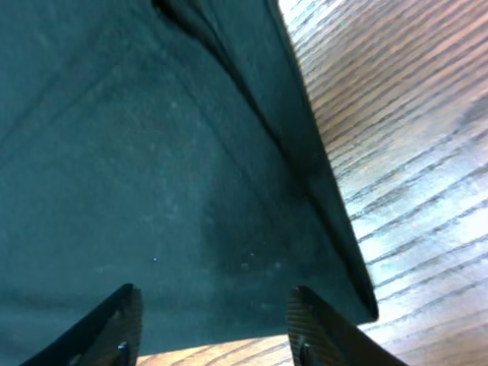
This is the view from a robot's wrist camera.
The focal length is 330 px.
Right now, the grey garment @ (x=102, y=169) is 8 cm from the gripper tips.
